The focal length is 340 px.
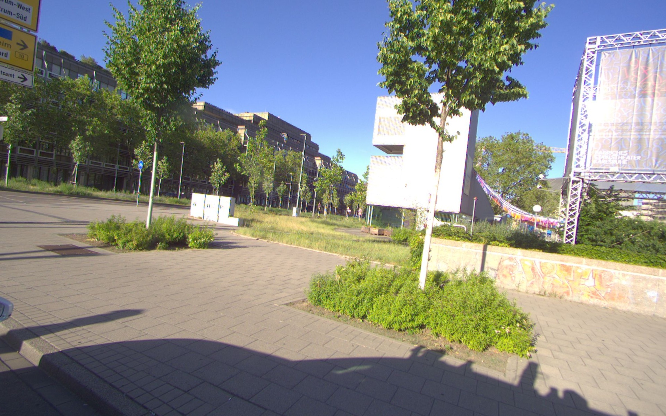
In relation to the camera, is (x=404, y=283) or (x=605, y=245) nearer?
(x=404, y=283)

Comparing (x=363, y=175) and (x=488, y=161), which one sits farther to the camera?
(x=488, y=161)

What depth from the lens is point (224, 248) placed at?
9.11 meters

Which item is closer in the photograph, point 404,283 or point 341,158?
point 404,283

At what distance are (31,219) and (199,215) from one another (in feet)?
30.0

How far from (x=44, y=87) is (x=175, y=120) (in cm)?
5383

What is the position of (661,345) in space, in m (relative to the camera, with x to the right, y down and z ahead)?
(4.75, 1.79, 4.97)

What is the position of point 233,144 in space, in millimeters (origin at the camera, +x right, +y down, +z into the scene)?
(-23458, -16249, 79610)

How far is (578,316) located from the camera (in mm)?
6100

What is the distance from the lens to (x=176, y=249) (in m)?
8.14

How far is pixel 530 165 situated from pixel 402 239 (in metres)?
57.2

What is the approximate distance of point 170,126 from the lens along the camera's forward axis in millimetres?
8809

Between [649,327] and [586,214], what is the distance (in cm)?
977

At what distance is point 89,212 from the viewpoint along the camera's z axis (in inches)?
622

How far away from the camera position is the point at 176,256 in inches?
293

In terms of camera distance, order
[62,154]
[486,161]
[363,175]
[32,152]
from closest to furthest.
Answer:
[363,175] < [32,152] < [62,154] < [486,161]

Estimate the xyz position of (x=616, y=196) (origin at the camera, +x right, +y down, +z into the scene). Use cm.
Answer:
(1188, -84, 1441)

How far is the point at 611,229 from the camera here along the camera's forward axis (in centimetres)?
1282

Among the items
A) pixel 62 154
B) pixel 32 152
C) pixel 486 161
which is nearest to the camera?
pixel 32 152

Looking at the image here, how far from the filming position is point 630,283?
6953 mm

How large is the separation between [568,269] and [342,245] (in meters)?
6.53

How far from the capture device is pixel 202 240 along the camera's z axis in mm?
8537

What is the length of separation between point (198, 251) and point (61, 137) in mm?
62995
